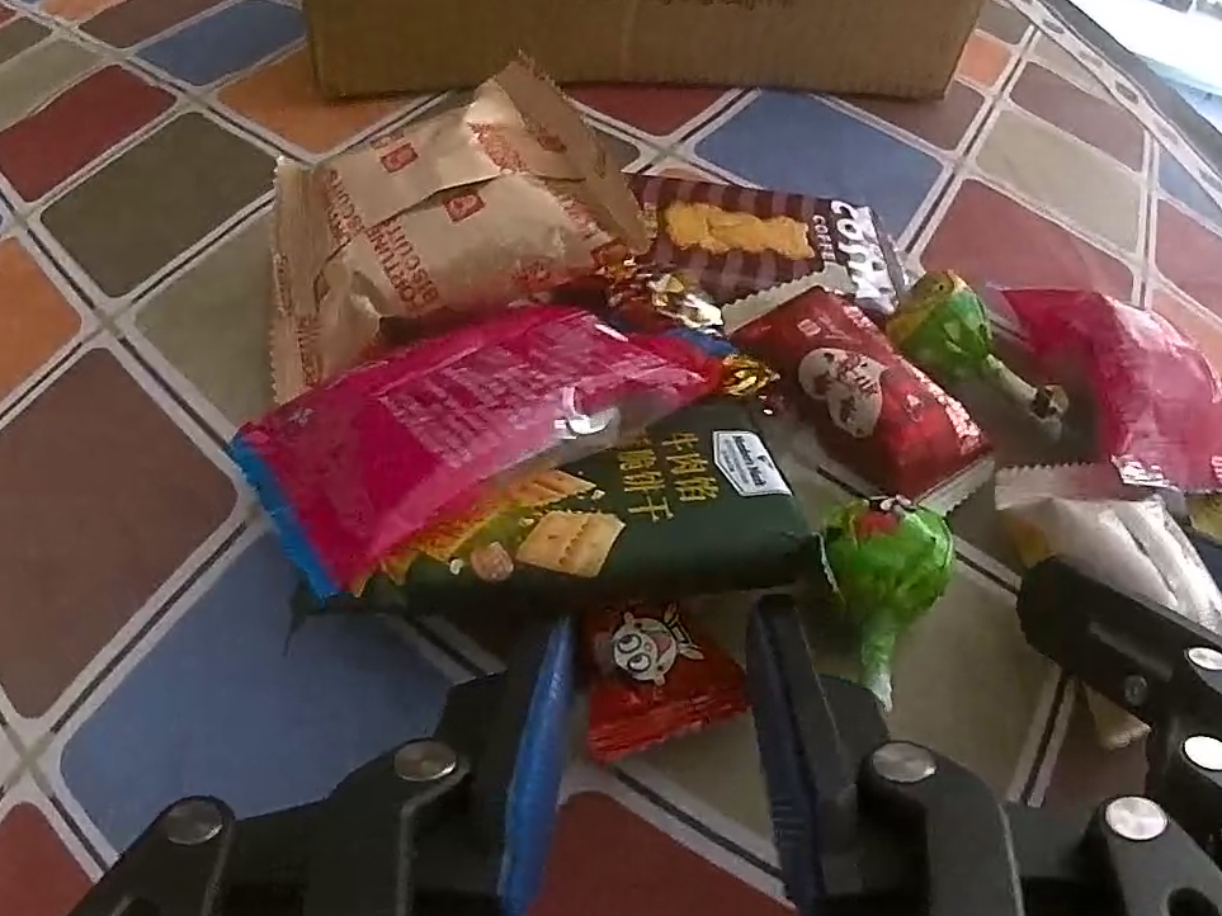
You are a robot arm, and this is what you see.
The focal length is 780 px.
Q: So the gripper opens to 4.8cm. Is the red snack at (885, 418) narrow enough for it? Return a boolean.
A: True
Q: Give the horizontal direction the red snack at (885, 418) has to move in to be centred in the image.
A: Left
